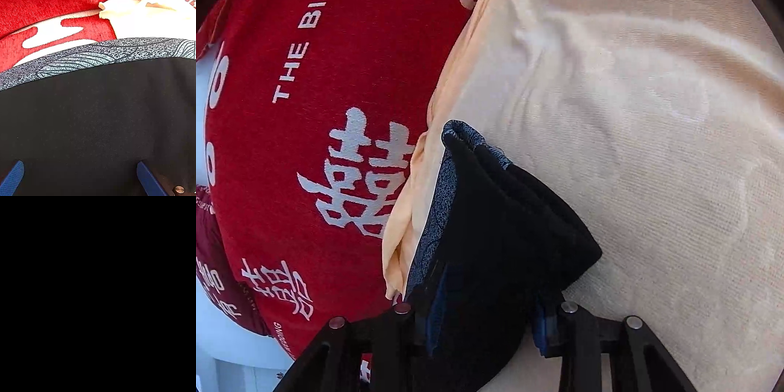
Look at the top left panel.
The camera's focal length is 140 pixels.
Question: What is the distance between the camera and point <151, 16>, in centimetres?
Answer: 17.7

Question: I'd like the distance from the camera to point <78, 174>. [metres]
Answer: 0.111

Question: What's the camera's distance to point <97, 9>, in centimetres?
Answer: 19.1

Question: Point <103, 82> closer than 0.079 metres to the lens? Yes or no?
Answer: No

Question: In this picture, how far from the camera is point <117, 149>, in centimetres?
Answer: 12.2

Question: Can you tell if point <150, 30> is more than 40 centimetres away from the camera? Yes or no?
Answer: No

